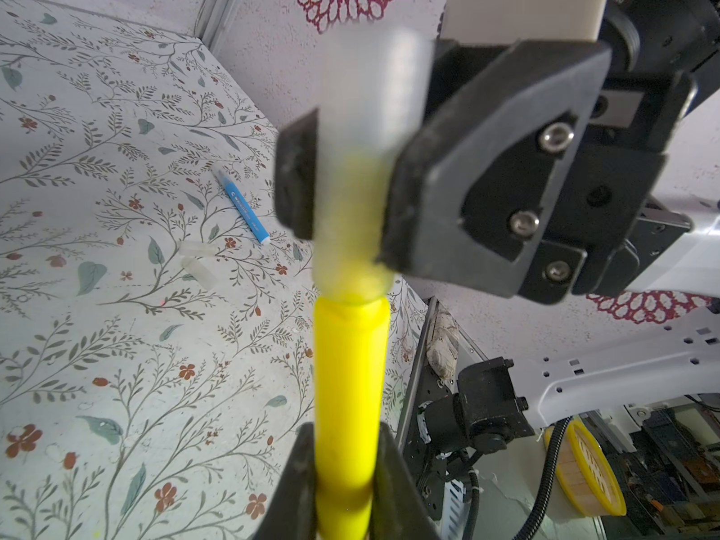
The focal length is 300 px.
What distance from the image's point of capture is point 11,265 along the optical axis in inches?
8.63

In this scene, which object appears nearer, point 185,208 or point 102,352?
point 102,352

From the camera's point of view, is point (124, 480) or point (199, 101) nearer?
point (124, 480)

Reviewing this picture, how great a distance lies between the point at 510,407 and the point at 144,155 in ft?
1.658

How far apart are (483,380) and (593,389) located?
10.8cm

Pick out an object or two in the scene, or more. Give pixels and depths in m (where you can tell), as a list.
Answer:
- yellow pen (348, 397): 0.061 m
- whitish translucent pen cap (361, 164)
- blue pen (241, 205): 0.403 m

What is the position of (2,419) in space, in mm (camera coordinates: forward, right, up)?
(180, -221, -87)

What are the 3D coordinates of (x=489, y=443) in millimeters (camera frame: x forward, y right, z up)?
(361, 152, -190)

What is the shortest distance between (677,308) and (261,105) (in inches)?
35.33

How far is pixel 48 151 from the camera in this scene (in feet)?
0.913

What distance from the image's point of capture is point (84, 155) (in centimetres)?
30.0

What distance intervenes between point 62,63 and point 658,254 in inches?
22.77

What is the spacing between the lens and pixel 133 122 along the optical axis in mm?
364

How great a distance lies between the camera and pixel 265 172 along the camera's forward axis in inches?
19.44

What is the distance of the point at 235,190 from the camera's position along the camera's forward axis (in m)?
0.407

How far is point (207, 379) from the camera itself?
274mm

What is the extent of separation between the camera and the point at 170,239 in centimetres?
31.9

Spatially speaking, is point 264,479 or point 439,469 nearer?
point 439,469
